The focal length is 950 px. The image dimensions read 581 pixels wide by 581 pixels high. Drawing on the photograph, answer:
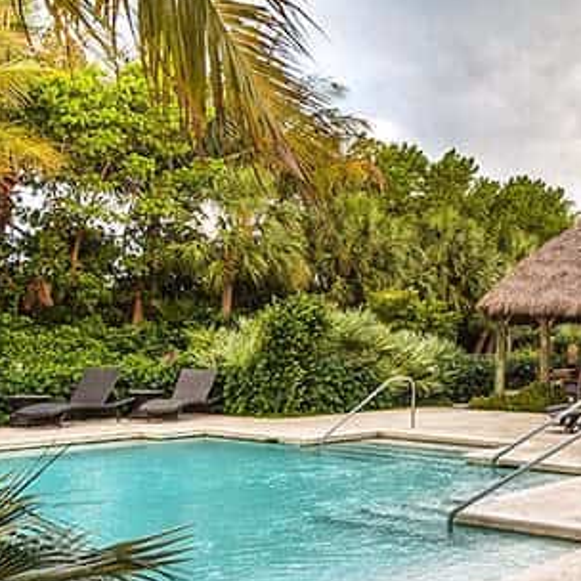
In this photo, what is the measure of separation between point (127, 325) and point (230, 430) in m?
6.18

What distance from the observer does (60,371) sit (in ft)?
56.6

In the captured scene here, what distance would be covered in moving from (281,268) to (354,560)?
13.9 m

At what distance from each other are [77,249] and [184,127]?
18.3 m

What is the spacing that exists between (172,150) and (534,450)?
10.8 metres

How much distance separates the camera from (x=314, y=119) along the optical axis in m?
3.26

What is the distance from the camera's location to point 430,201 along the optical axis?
3034 centimetres

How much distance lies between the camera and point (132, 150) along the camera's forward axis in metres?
20.8

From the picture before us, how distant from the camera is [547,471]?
11.7 m

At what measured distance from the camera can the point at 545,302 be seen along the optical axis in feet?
59.4

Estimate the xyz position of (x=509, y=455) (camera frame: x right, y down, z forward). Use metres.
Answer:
(2.89, 2.18, 12.32)

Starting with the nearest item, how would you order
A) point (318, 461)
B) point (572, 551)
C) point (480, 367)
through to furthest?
1. point (572, 551)
2. point (318, 461)
3. point (480, 367)

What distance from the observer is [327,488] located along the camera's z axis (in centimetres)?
1145

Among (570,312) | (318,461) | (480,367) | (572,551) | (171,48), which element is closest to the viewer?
(171,48)

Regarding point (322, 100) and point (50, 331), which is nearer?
point (322, 100)

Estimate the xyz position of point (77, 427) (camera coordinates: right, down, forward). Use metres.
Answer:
(-3.51, 2.26, 15.63)

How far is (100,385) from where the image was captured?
16438 millimetres

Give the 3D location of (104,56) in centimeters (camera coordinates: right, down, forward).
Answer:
(-56, -69, 300)

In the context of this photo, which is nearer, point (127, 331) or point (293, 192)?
point (293, 192)

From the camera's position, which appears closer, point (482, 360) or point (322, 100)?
point (322, 100)

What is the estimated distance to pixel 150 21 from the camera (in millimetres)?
2894

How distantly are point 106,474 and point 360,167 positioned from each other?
9.64 metres

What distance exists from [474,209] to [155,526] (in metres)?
23.9
